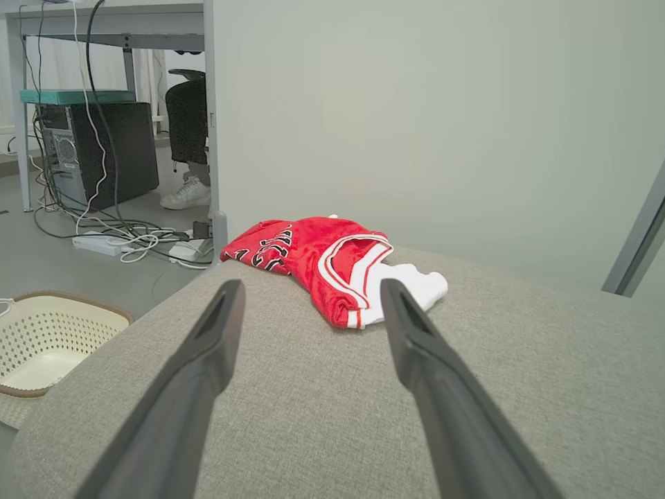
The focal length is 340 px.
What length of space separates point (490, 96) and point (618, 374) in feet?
1.854

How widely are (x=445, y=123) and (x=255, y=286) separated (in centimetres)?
55.1

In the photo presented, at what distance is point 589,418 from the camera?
0.820 feet

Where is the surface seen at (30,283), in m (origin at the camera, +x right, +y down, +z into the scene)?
(-0.942, 0.106, 1.003)

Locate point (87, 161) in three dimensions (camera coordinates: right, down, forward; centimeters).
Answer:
(-104.7, -37.9, 142.0)

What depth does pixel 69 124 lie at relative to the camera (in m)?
1.312

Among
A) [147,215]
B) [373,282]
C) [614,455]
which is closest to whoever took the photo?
[614,455]

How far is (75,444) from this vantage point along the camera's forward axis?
0.219m

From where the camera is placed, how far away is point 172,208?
174.9cm

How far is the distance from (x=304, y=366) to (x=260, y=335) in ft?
0.188

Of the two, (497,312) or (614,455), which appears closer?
(614,455)

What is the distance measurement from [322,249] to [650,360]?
1.188ft

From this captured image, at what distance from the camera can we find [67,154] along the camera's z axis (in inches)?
54.46

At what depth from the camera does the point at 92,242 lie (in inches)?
49.47

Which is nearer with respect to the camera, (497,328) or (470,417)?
(470,417)

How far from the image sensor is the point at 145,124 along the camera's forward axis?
1.746m

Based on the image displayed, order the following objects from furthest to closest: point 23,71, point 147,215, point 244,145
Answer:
1. point 147,215
2. point 23,71
3. point 244,145

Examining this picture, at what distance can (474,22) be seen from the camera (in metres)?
0.647

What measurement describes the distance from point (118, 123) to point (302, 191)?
1.212m

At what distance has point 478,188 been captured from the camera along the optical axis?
746 mm

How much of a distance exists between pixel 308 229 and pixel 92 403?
318 mm

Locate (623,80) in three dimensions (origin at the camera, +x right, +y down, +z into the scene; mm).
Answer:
(515, -301, 607)

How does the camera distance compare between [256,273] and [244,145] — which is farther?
[244,145]
